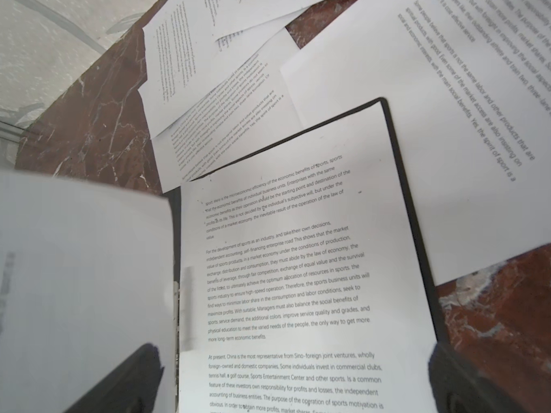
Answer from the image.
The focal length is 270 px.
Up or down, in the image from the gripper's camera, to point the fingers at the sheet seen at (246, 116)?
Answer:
Up.
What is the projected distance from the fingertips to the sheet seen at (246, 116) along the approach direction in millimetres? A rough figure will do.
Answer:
219 mm.
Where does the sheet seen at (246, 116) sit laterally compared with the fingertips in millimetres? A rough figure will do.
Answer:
Left by 42 mm.
